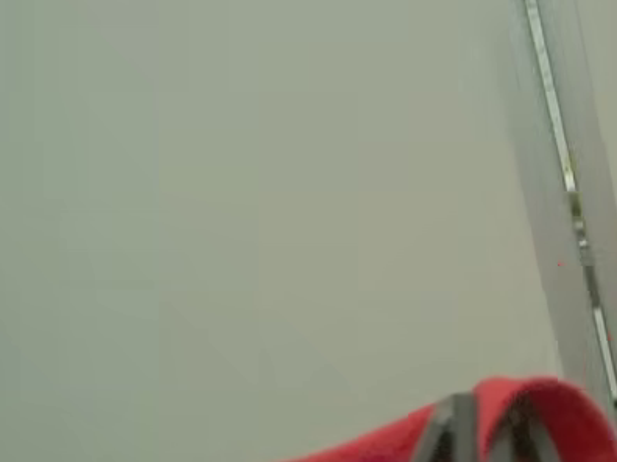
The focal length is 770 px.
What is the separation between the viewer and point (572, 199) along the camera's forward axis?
24.35 inches

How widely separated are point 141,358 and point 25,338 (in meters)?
0.16

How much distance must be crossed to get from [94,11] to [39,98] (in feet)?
0.36

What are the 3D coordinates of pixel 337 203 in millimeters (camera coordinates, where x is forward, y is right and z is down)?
(717, 27, -24)

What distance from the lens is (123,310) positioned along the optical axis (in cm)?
85.2

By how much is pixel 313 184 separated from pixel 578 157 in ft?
0.79

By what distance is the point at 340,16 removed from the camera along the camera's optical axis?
695mm

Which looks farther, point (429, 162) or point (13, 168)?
point (13, 168)

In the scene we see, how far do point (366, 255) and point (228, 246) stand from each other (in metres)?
0.15

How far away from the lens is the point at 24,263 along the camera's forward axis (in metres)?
0.91

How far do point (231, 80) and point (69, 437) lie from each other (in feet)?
1.52

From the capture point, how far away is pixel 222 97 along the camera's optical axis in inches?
29.92

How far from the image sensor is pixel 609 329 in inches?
24.33

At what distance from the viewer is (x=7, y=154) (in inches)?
35.14

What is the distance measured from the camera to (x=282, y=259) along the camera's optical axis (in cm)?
75.1

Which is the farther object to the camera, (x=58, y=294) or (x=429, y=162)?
(x=58, y=294)

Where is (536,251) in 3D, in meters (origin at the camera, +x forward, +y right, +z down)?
(0.635, 0.192, 0.016)

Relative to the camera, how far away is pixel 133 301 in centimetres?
84.4

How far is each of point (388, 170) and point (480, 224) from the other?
95mm

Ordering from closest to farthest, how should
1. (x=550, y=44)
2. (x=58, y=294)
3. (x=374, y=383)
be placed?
(x=550, y=44), (x=374, y=383), (x=58, y=294)

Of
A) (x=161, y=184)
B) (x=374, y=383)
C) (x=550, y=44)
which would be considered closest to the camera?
(x=550, y=44)

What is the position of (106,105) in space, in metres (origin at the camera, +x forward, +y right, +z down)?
(0.823, -0.192, -0.119)

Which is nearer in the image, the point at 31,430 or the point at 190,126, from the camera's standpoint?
the point at 190,126
